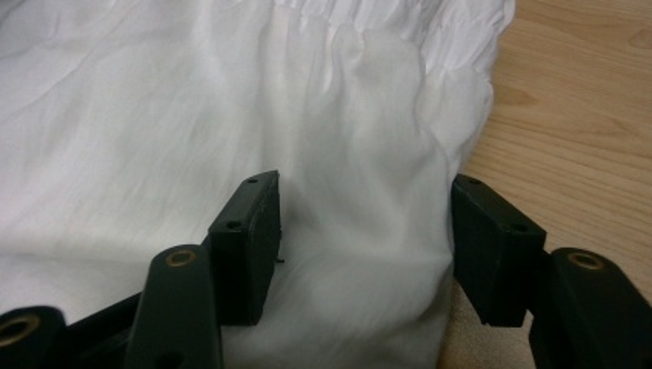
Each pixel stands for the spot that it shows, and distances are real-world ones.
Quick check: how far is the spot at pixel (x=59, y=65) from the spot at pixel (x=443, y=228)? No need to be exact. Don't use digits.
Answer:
Sixteen centimetres
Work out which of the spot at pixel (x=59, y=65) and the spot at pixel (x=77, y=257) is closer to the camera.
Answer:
The spot at pixel (x=77, y=257)
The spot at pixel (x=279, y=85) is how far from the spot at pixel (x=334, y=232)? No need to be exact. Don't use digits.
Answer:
Six centimetres
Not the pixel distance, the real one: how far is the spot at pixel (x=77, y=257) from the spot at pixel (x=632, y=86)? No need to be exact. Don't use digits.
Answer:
Twenty-one centimetres
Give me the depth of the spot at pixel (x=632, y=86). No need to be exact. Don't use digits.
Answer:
Fourteen centimetres
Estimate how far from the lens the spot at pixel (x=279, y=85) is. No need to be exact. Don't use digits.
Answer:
Twelve centimetres
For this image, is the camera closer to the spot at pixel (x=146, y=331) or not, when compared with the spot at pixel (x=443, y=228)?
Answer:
Yep
